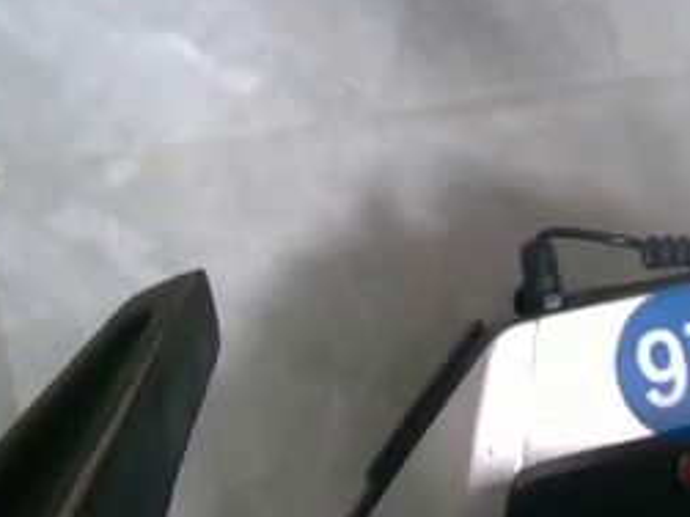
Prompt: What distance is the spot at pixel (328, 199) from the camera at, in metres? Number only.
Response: 0.800

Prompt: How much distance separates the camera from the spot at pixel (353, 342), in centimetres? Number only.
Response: 79.2

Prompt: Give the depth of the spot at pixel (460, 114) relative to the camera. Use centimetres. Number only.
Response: 81.3

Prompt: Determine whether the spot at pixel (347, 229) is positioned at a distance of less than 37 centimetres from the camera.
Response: No.

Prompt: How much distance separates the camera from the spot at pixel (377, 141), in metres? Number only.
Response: 0.807

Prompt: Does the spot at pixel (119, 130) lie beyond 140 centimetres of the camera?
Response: No.

